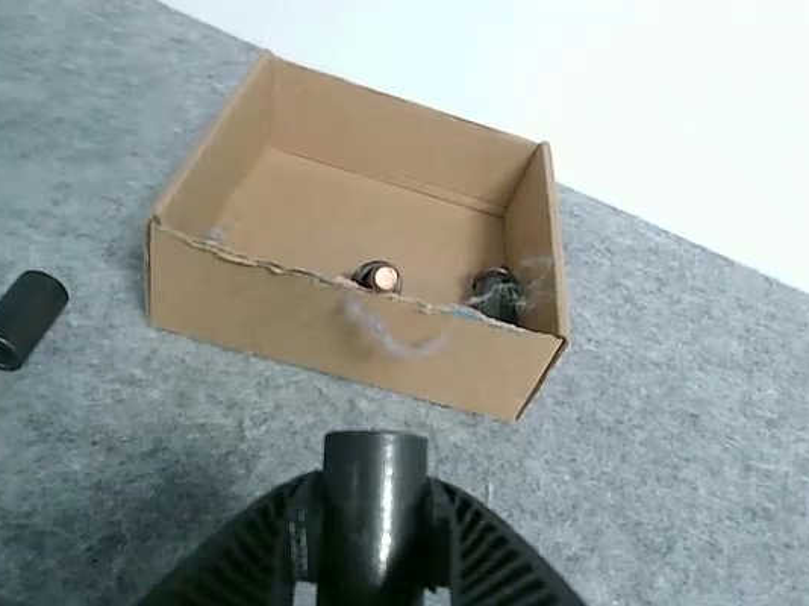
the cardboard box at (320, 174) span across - 14.9 cm.
